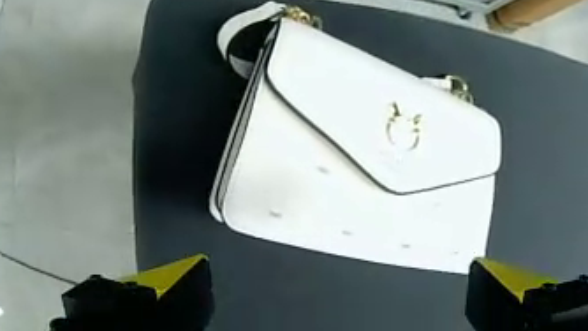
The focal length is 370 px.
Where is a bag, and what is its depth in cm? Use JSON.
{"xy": [358, 166], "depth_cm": 22.2}
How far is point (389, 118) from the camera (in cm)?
23.6
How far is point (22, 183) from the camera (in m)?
0.76
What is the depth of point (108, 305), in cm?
6.5
